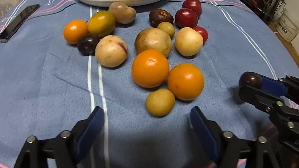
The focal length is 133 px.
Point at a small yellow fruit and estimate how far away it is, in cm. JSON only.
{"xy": [160, 102], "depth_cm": 11.3}
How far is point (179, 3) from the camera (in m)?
0.269
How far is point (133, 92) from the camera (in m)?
0.139
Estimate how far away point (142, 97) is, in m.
0.136
